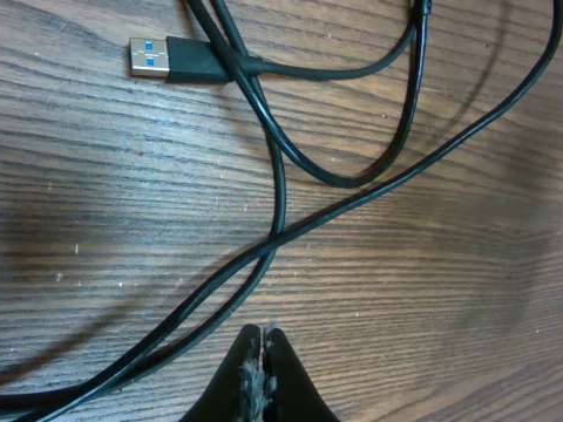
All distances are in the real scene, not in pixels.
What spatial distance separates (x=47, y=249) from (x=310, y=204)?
105 millimetres

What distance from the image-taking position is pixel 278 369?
6.9 cm

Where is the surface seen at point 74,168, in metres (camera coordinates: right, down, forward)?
(-0.071, -0.015, 0.128)

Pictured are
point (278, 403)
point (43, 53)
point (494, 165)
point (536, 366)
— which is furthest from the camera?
point (536, 366)

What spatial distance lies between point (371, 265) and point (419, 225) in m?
0.038

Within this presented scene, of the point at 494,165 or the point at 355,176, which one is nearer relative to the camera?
the point at 355,176

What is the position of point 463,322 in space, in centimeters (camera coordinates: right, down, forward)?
(10.7, 6.6, 22.7)

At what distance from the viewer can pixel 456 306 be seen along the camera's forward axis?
0.223 meters

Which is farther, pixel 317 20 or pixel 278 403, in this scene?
pixel 317 20

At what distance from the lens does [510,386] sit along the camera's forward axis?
0.824 feet

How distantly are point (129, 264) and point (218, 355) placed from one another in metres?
0.053

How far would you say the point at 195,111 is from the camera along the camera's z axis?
147 millimetres

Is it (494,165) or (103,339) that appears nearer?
(103,339)

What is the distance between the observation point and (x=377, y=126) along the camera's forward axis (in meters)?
0.190

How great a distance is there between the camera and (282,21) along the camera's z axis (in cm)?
16.3

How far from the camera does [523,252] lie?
252 millimetres

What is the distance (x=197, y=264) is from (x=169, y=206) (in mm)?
25

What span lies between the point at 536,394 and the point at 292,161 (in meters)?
0.249

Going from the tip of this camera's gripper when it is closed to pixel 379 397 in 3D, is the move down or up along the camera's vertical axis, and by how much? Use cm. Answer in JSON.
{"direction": "down", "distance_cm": 6.3}

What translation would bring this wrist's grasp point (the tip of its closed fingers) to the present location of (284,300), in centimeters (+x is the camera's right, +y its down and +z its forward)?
(0.6, 0.6, 7.4)

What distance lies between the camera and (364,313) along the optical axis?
0.191 metres

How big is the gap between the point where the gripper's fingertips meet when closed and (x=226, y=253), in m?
0.065

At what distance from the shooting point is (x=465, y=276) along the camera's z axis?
0.226 m

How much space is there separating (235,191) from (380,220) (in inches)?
3.12

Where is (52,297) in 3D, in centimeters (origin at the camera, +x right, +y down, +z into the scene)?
(-7.8, 2.9, 12.6)

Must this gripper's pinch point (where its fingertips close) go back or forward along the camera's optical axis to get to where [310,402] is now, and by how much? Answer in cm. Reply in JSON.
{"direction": "back", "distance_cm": 3.6}

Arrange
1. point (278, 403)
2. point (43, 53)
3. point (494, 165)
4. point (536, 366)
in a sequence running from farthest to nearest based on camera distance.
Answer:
point (536, 366), point (494, 165), point (43, 53), point (278, 403)
